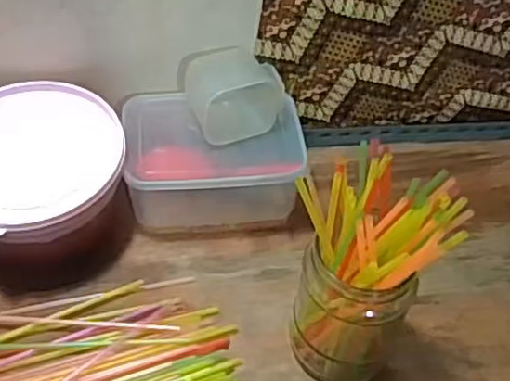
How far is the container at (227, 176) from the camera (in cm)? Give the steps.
Edge pixels: (125, 164), (307, 164)
Actual size ≈ 20.4 cm
Size in pixels = 307 - 125 = 182 px
Focal length ≈ 680 px
Depth = focal length × actual size / size in pixels = 680 × 20.4 / 182 = 76.2 cm
